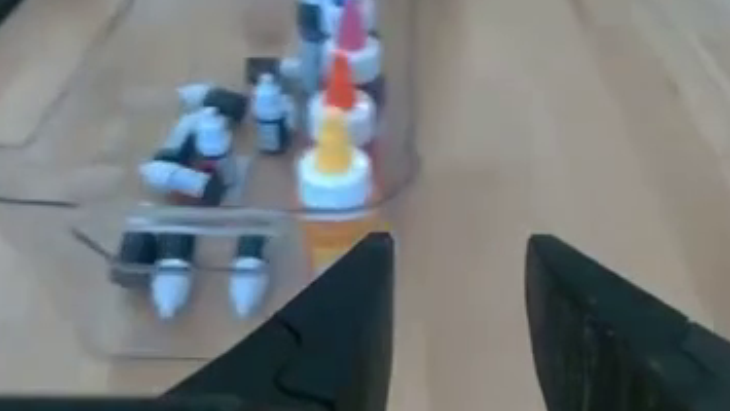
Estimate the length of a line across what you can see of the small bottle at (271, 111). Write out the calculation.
True size ≈ 4.7 cm
Edge pixels: (271, 75), (271, 153)
Size in pixels = 153 - 75 = 78 px
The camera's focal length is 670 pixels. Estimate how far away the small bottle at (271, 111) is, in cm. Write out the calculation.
Distance = focal length * true size / size in pixels = 670 * 4.7 / 78 = 40.4 cm
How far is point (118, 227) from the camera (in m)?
0.356
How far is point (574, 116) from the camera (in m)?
0.447
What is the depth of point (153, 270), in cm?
33.2
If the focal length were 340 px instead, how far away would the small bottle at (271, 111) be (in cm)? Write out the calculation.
Distance = focal length * true size / size in pixels = 340 * 4.7 / 78 = 20.5 cm
